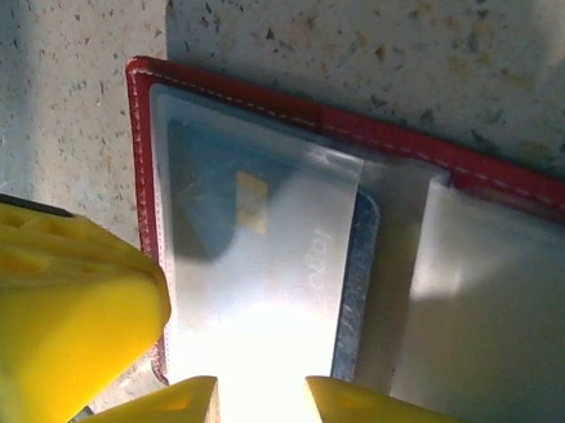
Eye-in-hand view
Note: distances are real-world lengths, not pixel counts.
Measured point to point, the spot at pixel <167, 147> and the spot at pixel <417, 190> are 6.1 cm apart.
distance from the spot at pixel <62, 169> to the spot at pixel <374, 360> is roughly 15.3 cm
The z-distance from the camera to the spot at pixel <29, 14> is 17.4 cm.
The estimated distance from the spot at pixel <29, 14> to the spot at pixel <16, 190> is 11.0 cm.
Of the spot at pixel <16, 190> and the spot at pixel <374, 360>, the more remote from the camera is the spot at pixel <16, 190>.
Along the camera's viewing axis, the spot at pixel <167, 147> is 11.3 cm out.
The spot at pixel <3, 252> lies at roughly 9.8 cm from the camera.
